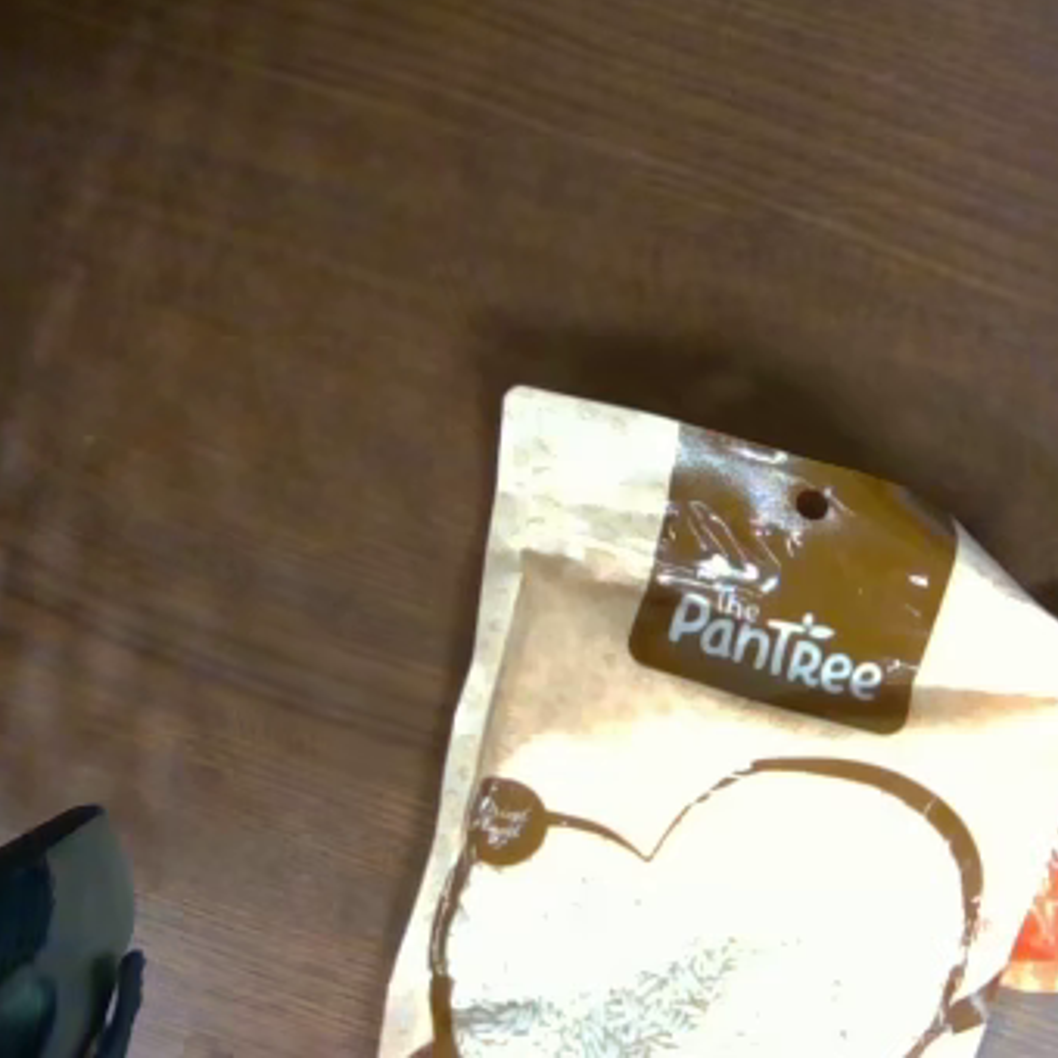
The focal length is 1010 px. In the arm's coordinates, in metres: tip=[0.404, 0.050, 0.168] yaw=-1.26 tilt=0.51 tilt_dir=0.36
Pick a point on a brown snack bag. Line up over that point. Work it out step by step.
Brown snack bag: at (779, 701)
Going straight down, the gripper lands at: (648, 668)
Offset right in the image ~ 0.031 m
Offset up in the image ~ -0.007 m
Image right, in the arm's axes = (cos(yaw), sin(yaw)) = (cos(-1.26), sin(-1.26)) = (0.306, -0.952)
Image up, in the arm's axes = (-sin(yaw), cos(yaw)) = (0.952, 0.306)
Move = offset right * image right + offset up * image up = 0.031 * (0.306, -0.952) + (-0.007) * (0.952, 0.306) = (0.003, -0.032) m
Goal = tip + move = (0.404, 0.050) + (0.003, -0.032) = (0.407, 0.018) m
Distance to move = sqrt(0.003**2 + (-0.032)**2) = 0.032 m
Lined up to begin with (within 0.02 m)? 0.032 >= 0.02, so no
